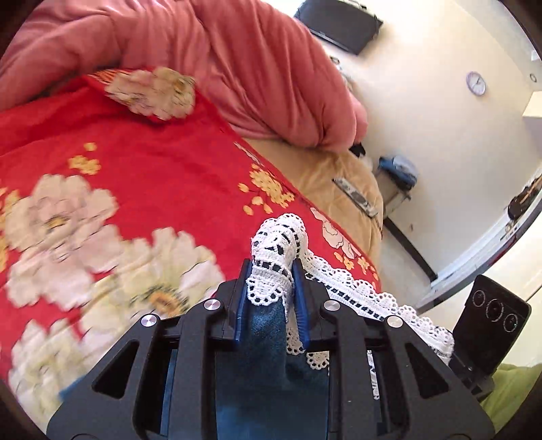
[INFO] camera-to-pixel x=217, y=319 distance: 0.2 ft
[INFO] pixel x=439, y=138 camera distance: 4.3 ft
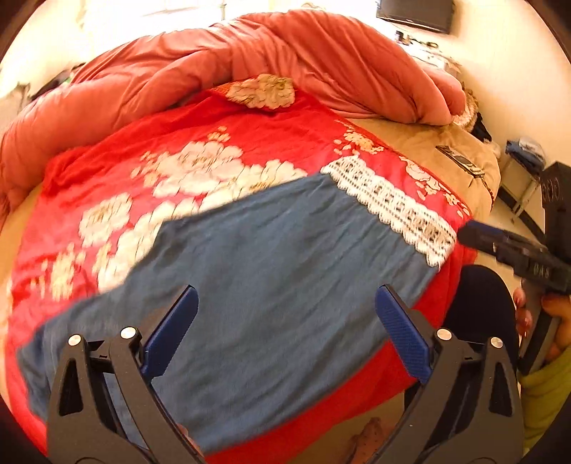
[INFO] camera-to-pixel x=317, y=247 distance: 0.7 ft
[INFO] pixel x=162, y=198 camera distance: 0.9 ft
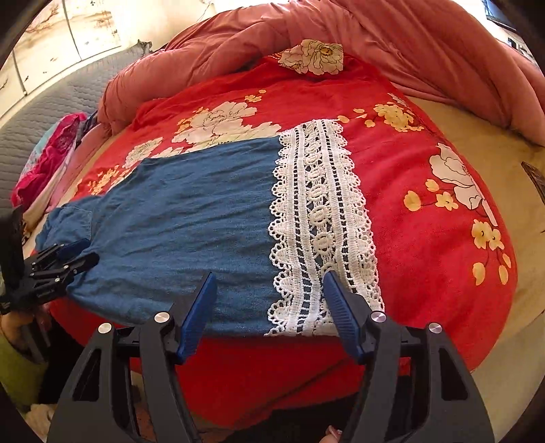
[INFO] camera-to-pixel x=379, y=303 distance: 0.3 ft
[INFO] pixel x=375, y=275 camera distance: 0.3 ft
